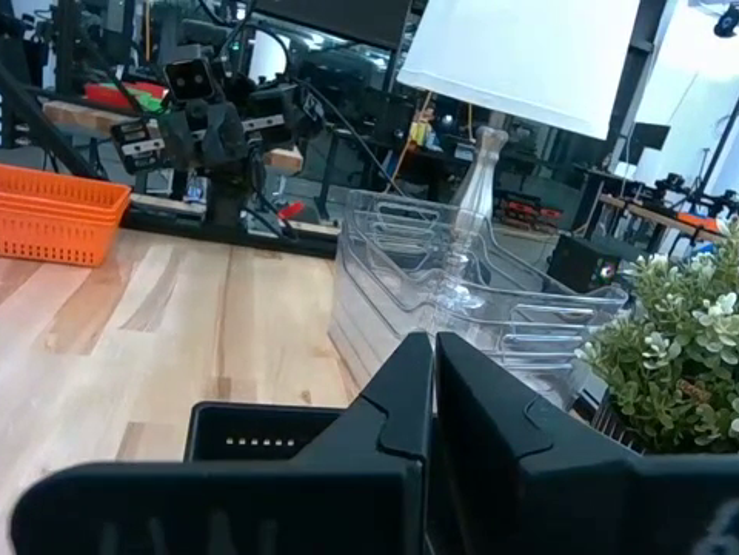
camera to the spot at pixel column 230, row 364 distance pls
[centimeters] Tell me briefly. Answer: Depth: 44.8 cm.
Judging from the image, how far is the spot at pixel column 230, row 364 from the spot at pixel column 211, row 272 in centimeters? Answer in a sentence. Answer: That's roughly 21.4 cm.
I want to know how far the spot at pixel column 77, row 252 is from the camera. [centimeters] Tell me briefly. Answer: Approximately 55.6 cm.
